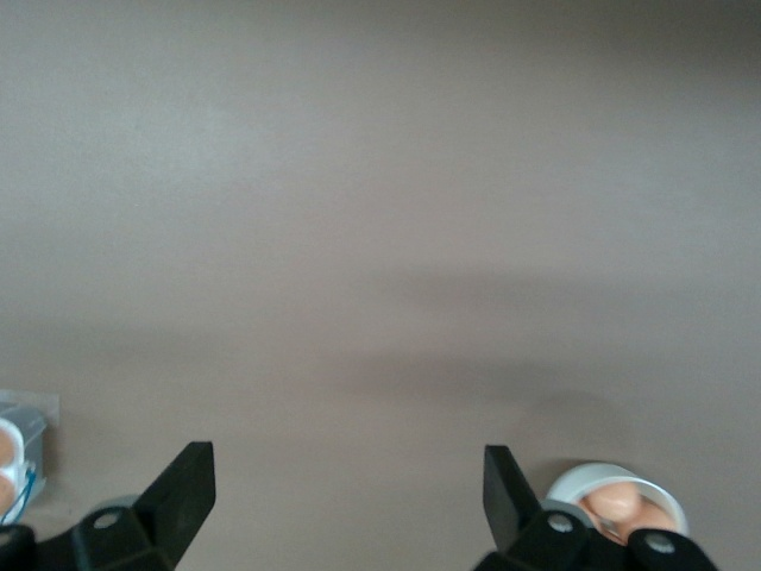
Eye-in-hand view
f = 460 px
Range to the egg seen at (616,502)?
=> ~39.8 centimeters
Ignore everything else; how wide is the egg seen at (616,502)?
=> ~4.2 centimeters
